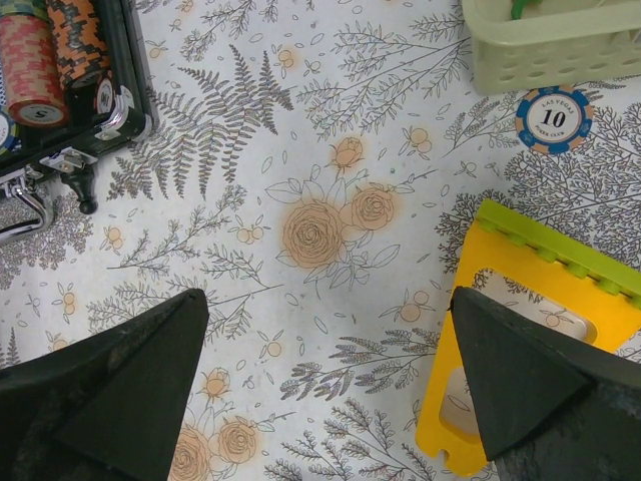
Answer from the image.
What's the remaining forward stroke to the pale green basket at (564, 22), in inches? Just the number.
3.9
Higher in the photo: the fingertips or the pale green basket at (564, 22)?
the pale green basket at (564, 22)
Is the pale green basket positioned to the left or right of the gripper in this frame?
right
